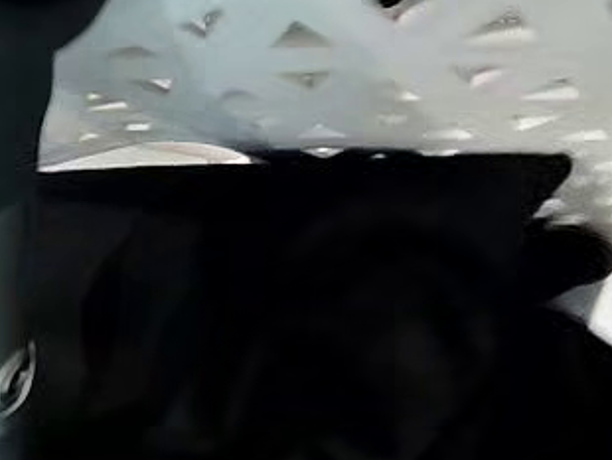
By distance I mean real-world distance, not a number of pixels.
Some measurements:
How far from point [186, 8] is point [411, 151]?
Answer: About 7.3 cm, straight-line.
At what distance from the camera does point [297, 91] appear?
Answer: Its depth is about 10.9 cm.
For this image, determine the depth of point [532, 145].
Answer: It's roughly 13.1 cm from the lens.
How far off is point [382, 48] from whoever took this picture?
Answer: Roughly 8.9 cm from the viewpoint.
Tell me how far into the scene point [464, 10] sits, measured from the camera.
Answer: Depth: 8.1 cm.
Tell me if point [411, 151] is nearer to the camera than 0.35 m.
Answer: yep
